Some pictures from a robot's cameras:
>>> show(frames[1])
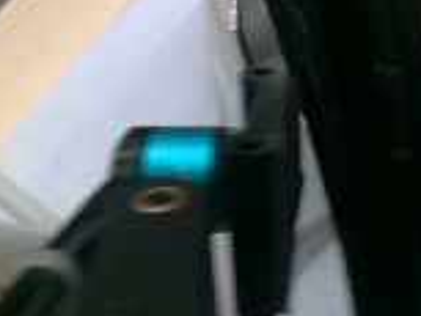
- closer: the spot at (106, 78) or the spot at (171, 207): spot at (171, 207)
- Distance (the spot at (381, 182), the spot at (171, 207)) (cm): 3.8
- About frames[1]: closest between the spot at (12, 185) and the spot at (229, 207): spot at (229, 207)
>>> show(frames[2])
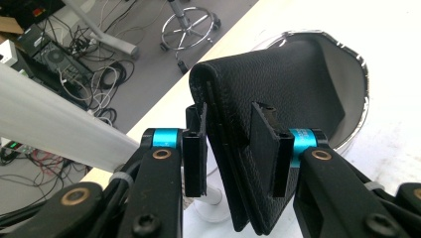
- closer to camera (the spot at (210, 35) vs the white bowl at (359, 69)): white bowl at (359, 69)
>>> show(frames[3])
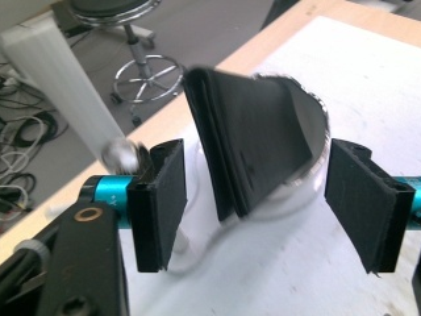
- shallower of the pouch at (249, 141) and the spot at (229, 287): pouch at (249, 141)
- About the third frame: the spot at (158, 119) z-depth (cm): 46.5
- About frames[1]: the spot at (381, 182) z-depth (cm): 9.7
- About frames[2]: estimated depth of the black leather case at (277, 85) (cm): 15.8
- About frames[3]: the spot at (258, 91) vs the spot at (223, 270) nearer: spot at (258, 91)
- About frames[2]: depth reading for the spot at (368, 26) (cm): 31.3
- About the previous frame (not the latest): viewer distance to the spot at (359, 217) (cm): 4.8
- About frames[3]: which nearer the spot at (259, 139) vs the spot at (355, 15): spot at (259, 139)
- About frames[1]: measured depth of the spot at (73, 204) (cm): 29.8
